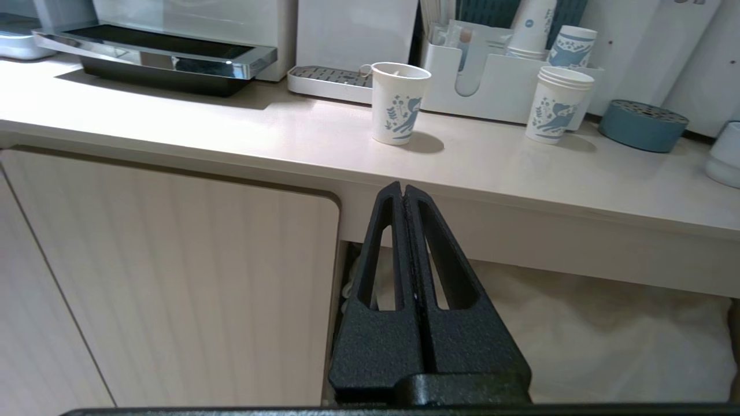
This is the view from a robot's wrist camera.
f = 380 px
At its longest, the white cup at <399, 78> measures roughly 10.7 cm.
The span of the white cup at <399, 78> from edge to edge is 6.0 cm.
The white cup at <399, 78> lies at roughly 43.5 cm from the camera.
